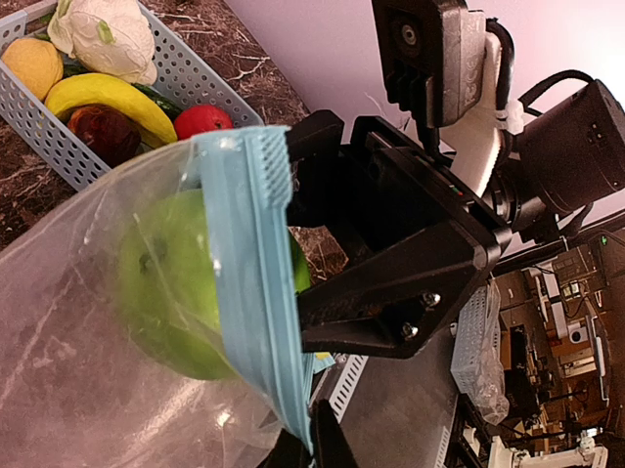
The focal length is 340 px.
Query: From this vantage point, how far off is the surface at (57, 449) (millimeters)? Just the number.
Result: 181
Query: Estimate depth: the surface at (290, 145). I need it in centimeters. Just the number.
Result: 15.0
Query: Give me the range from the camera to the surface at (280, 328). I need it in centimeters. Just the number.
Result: 7.4
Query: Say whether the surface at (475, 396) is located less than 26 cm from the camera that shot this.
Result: No
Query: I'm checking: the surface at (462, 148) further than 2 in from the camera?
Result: Yes
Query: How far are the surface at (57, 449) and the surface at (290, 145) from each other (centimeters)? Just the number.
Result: 30.1
